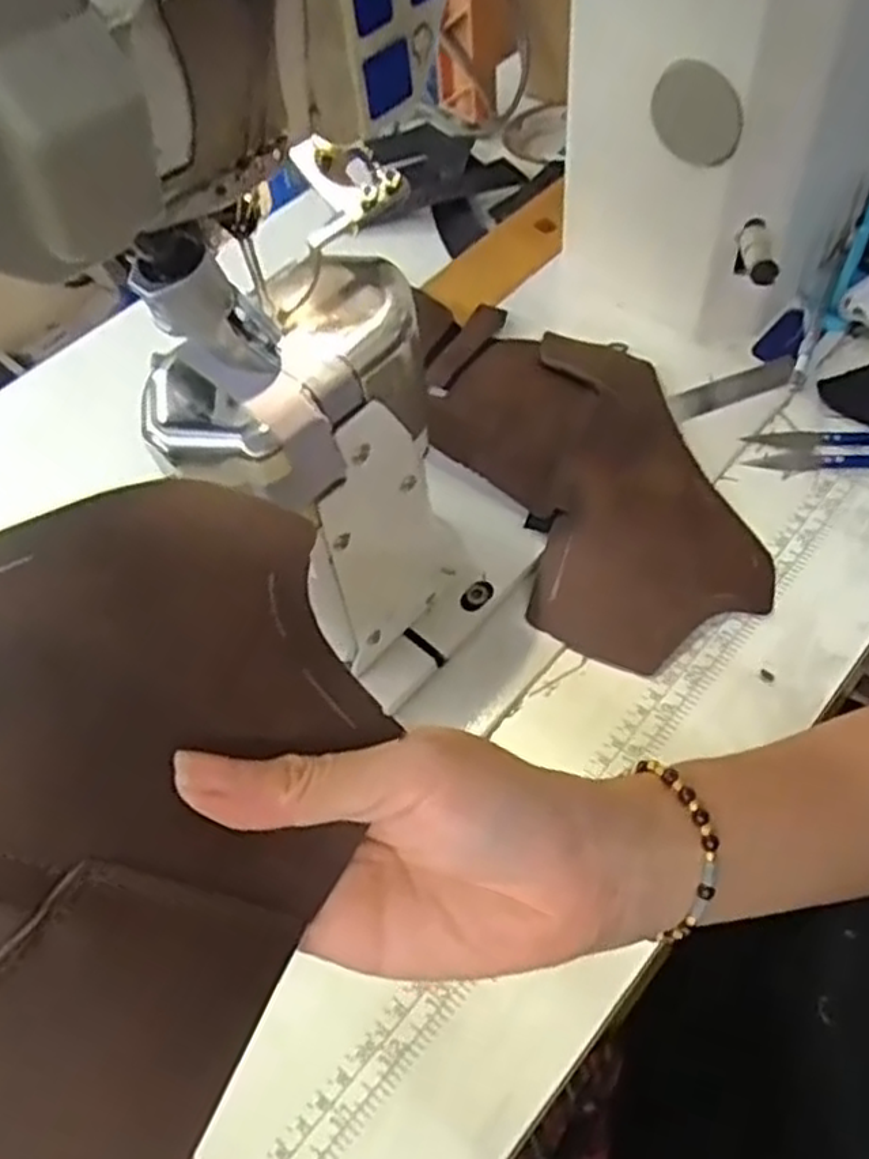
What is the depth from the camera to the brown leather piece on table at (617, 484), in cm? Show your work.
Opposite edges: (422, 291), (631, 672)
True span parallel to the image plane ≈ 22.9 cm
Apparent span = √((631 - 422)² + (672 - 291)²) = 435 px
Focal length ≈ 880 px
Distance from the camera = focal length · true span / apparent span = 880 · 22.9 / 435 = 46.3 cm
